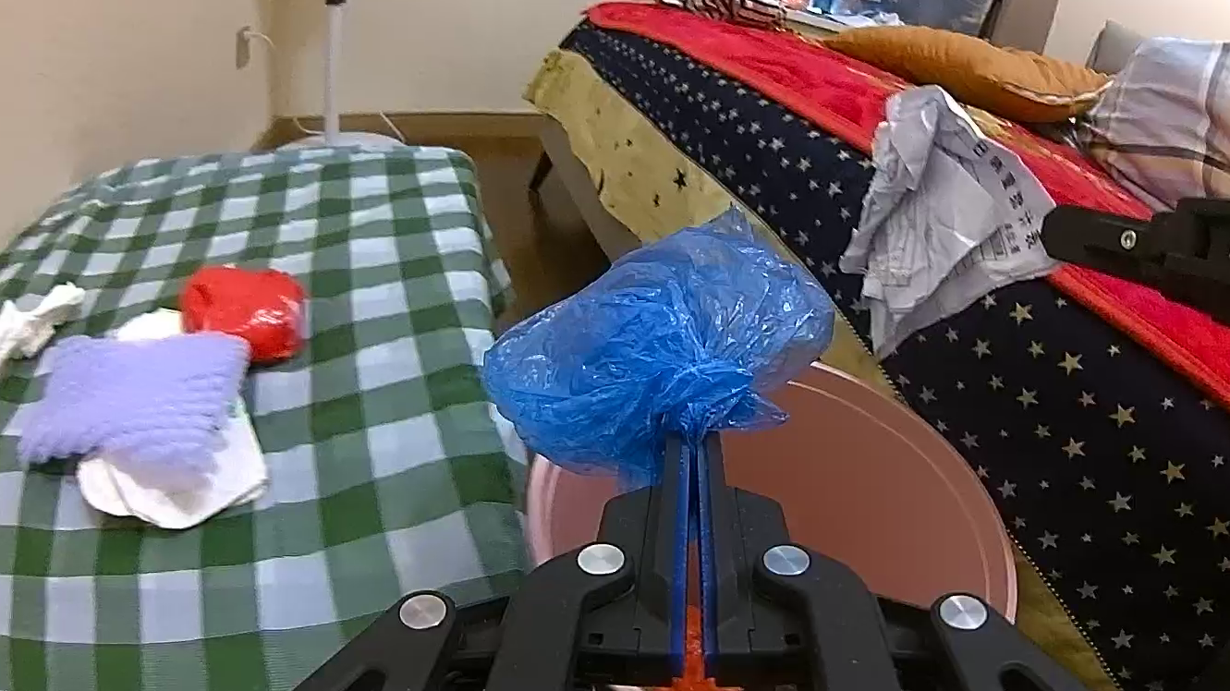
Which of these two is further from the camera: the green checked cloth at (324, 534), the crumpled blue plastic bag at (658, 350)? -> green checked cloth
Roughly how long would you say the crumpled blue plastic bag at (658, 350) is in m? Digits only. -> 0.084
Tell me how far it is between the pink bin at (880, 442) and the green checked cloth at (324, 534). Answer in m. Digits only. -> 0.310
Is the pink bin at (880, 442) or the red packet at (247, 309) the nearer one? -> red packet
